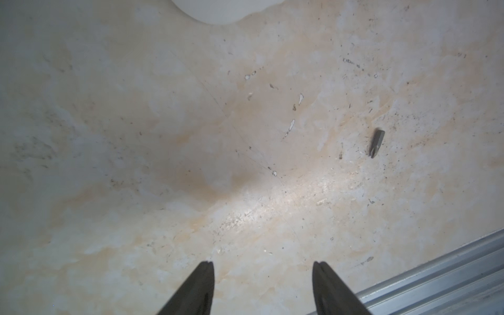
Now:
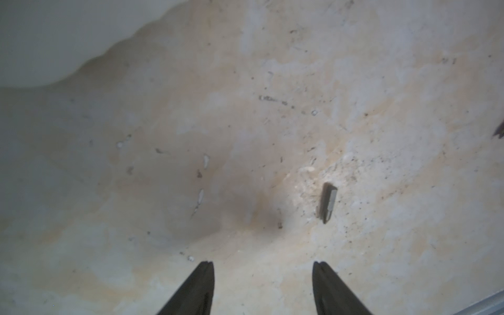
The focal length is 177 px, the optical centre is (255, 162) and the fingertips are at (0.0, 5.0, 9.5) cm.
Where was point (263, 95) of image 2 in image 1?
[345, 58]
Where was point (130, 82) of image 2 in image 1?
[264, 35]
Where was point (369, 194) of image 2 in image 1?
[403, 141]
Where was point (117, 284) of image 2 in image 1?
[218, 187]
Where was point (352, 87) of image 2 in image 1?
[401, 62]
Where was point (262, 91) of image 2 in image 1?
[346, 55]
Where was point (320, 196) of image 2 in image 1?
[371, 138]
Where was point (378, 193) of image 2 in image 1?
[409, 142]
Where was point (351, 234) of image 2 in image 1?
[387, 172]
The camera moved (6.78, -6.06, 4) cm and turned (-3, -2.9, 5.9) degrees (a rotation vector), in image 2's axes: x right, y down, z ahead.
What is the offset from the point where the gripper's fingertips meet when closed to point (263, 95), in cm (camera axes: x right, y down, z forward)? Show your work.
Same point in image 1: (345, 58)
Lens distortion: small
Without the rotation = (345, 58) rotated by (3, 2.9, -5.9) degrees = (347, 32)
Parallax in x = 347 - 263 = 84 px
Pixels from centre = 347 - 255 = 92 px
Depth = (focal length * move right - pixels from centre * move ahead) / parallax = (177 * 6.78 - 92 * 4) / 84 = (1200.06 - 368) / 84 = 832.06 / 84 = 9.9 cm
Right of the camera ~ 0.4 cm
Down from the camera ~ -3.5 cm
Offset = (right, down, depth) - fingertips = (0.4, -3.5, 9.9) - (0.0, 5.0, 9.5) = (0.4, -8.5, 0.4) cm
Would the fingertips close on that exact spot? no
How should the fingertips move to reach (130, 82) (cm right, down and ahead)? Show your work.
Same point in image 1: (264, 35)
Lens distortion: small
Without the rotation = (264, 35) rotated by (3, 2.9, -5.9) degrees = (259, 19)
Parallax in x = 259 - 130 = 129 px
Pixels from centre = 259 - 255 = 4 px
Depth = (focal length * move right - pixels from centre * move ahead) / parallax = (177 * 6.78 - 4 * 4) / 129 = (1200.06 - 16) / 129 = 1184.06 / 129 = 9.2 cm
Right of the camera ~ -6.5 cm
Down from the camera ~ -3.9 cm
Offset = (right, down, depth) - fingertips = (-6.5, -3.9, 9.2) - (0.0, 5.0, 9.5) = (-6.5, -8.9, -0.3) cm
Would the fingertips close on that exact spot? no
